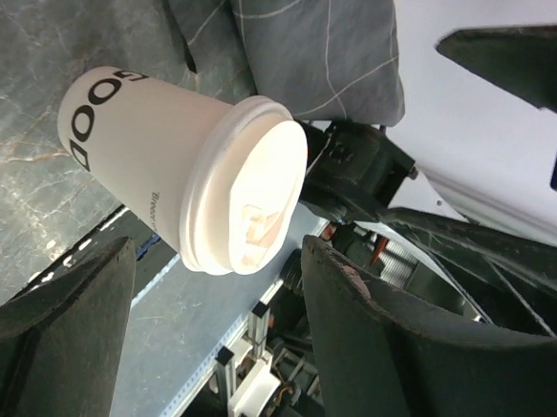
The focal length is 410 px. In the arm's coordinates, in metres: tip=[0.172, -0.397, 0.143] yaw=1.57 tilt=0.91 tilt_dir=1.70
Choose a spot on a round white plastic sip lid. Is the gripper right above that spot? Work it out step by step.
Round white plastic sip lid: at (246, 176)
Going straight down, the gripper lands at: (8, 113)
Error right in the picture ≈ 0.036 m
Error up in the picture ≈ -0.001 m
Picture right, in the arm's axes = (cos(yaw), sin(yaw)) = (cos(1.57), sin(1.57)) = (0.001, 1.000)
Picture up, in the arm's axes = (-sin(yaw), cos(yaw)) = (-1.000, 0.001)
Move = error right × picture right + error up × picture up = 0.036 × (0.001, 1.000) + (-0.001) × (-1.000, 0.001) = (0.001, 0.036) m
Target = tip + move = (0.172, -0.397) + (0.001, 0.036) = (0.173, -0.361) m
Distance to move = √(0.001² + 0.036²) = 0.036 m
Lined up (within 0.02 m)? 0.036 ≥ 0.02, so no
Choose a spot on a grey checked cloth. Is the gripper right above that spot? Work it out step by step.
Grey checked cloth: at (306, 9)
Going straight down, the gripper lands at: (8, 113)
Error right in the picture ≈ 0.209 m
Error up in the picture ≈ 0.000 m
Picture right, in the arm's axes = (cos(yaw), sin(yaw)) = (cos(1.57), sin(1.57)) = (0.001, 1.000)
Picture up, in the arm's axes = (-sin(yaw), cos(yaw)) = (-1.000, 0.001)
Move = error right × picture right + error up × picture up = 0.209 × (0.001, 1.000) + 0.000 × (-1.000, 0.001) = (0.000, 0.209) m
Target = tip + move = (0.172, -0.397) + (0.000, 0.209) = (0.172, -0.188) m
Distance to move = √(0.000² + 0.209²) = 0.209 m
Lined up (within 0.02 m)? 0.209 ≥ 0.02, so no
